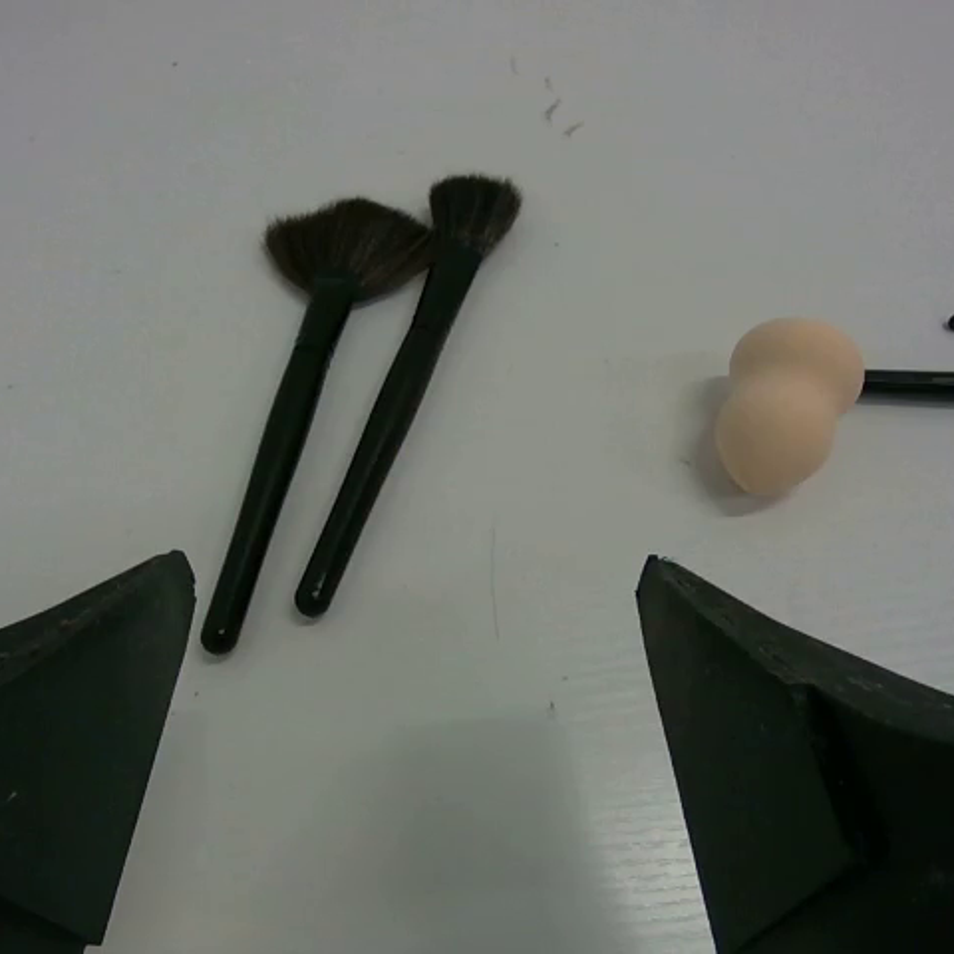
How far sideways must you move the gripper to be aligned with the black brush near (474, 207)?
right: 1.8 cm
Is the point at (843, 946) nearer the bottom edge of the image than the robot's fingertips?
yes
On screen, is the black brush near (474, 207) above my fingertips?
yes
